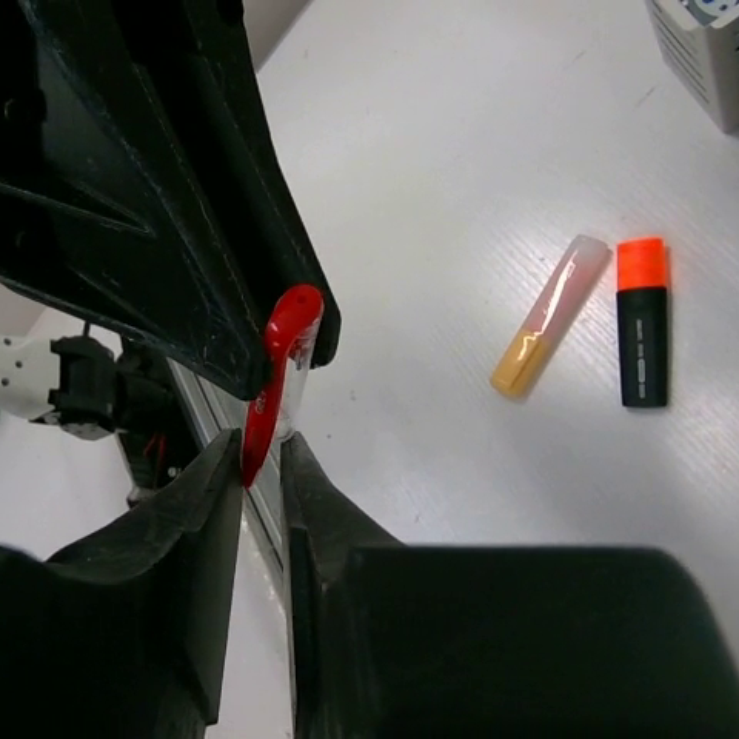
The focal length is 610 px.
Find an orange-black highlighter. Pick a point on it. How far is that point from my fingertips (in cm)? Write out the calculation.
Where the fingertips would meet: at (260, 442), depth ≈ 14.9 cm
Orange-black highlighter: at (642, 257), depth ≈ 36.9 cm
Ahead = object depth − fingertip depth = 36.9 − 14.9 = 22.0 cm
Right of the fingertips ≈ 22.6 cm
Down from the fingertips ≈ -8.5 cm
Distance = √(ahead² + right² + down²) = √(22.0² + 22.6² + (-8.5)²) = 32.7 cm
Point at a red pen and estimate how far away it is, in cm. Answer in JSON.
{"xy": [293, 327], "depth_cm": 11.1}
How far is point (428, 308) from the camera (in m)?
0.477
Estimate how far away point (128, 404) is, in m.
0.599
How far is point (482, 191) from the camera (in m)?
0.468
